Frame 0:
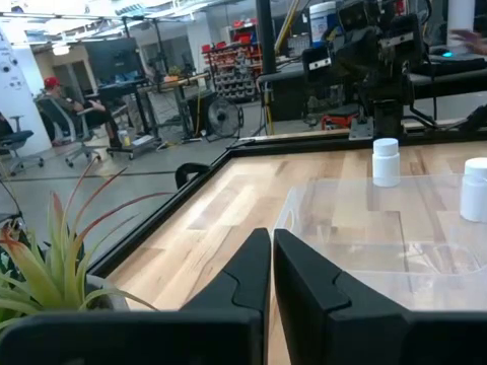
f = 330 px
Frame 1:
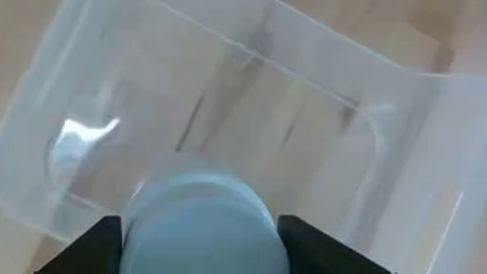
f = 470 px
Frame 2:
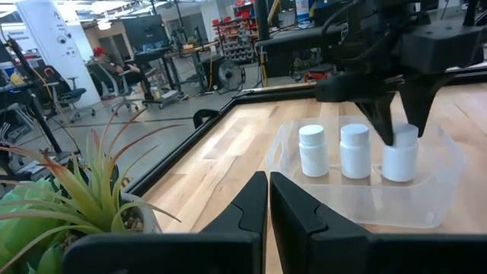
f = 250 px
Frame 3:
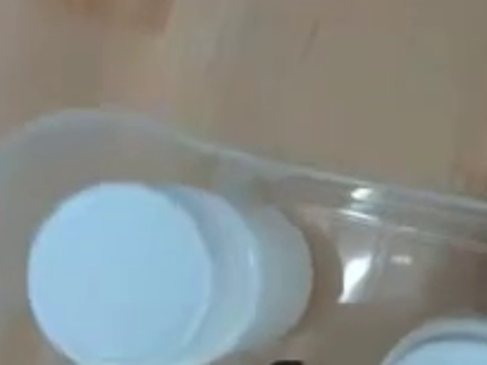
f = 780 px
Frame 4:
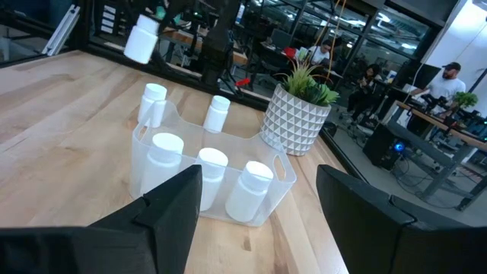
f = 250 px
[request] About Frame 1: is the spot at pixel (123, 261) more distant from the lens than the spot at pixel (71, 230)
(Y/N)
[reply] N.
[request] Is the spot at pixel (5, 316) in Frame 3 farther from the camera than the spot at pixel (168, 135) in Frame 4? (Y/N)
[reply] N.
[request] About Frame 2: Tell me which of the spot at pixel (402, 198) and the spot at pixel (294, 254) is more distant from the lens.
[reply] The spot at pixel (402, 198).
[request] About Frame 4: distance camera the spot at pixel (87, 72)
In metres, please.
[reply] 0.6 m.
